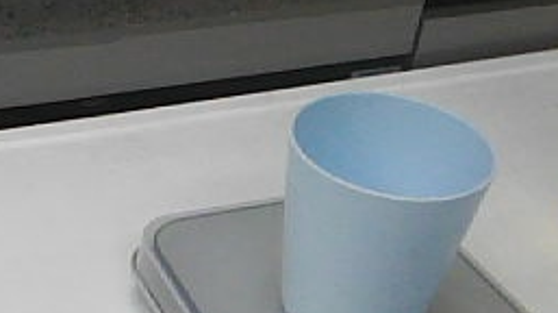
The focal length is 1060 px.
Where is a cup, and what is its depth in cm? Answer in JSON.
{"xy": [389, 174], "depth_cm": 43.0}
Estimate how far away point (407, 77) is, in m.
0.709
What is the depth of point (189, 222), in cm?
48.9
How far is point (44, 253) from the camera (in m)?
0.524
